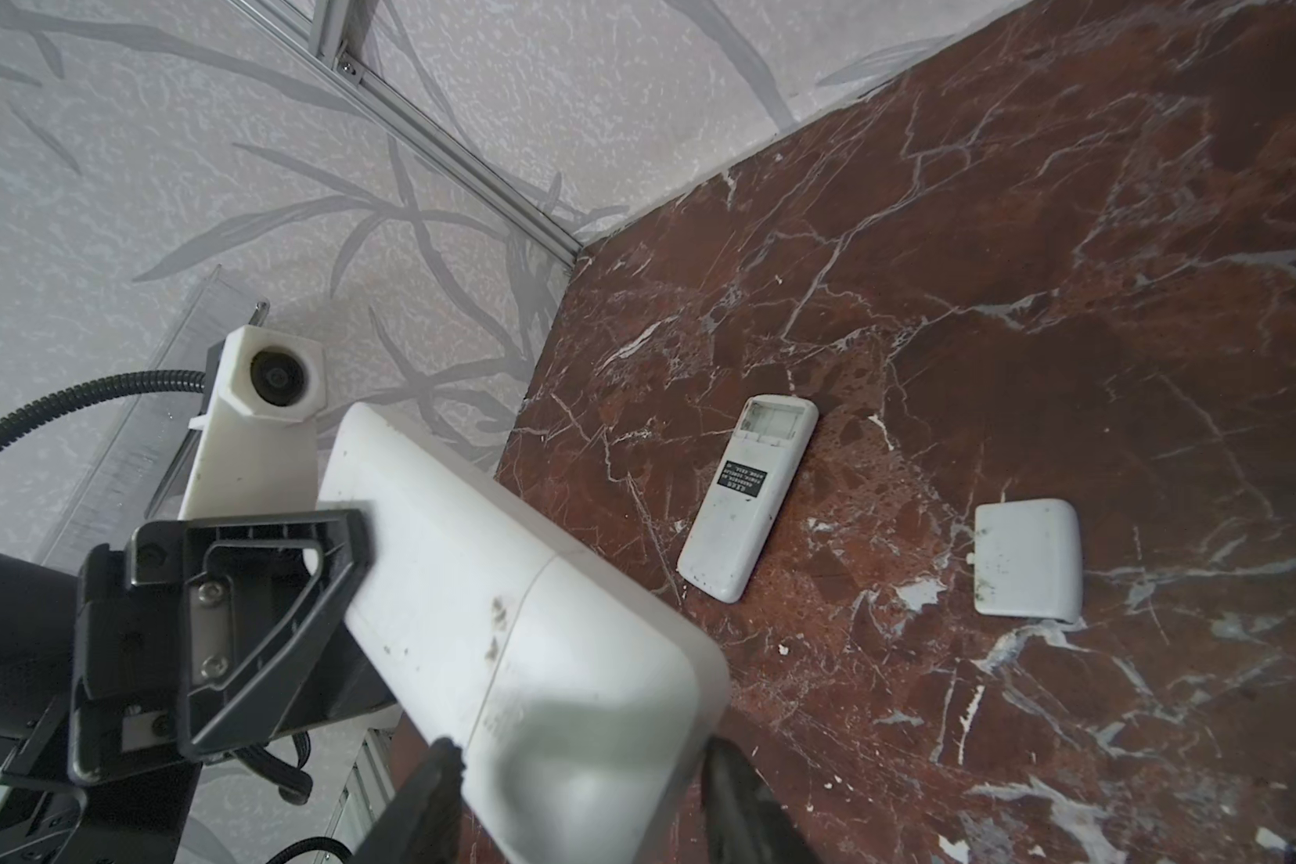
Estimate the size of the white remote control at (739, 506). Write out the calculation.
True size ≈ 13.5 cm
Opposite edges: (703, 591), (788, 396)
Apparent size = √((788 - 703)² + (591 - 396)²) = 213 px
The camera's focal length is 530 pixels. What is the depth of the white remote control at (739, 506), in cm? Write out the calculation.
Depth = focal length · true size / apparent size = 530 · 13.5 / 213 = 33.6 cm
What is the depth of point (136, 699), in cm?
15.6
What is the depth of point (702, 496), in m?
0.405
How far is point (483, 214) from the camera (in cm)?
79.2
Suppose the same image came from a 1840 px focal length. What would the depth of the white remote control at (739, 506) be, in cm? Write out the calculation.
Depth = focal length · true size / apparent size = 1840 · 13.5 / 213 = 116.6 cm
